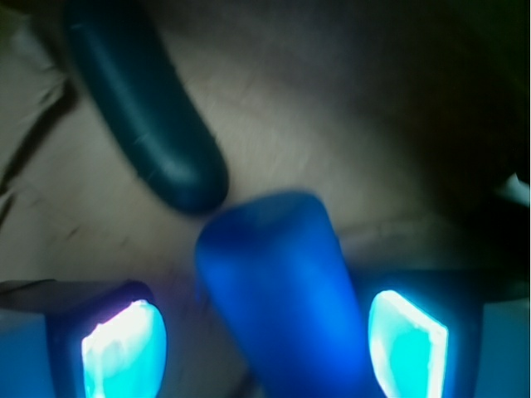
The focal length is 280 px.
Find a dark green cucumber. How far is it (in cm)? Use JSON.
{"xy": [145, 116], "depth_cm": 7.2}
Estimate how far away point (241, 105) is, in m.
0.090
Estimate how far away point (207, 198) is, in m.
0.078
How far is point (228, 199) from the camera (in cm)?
9.2
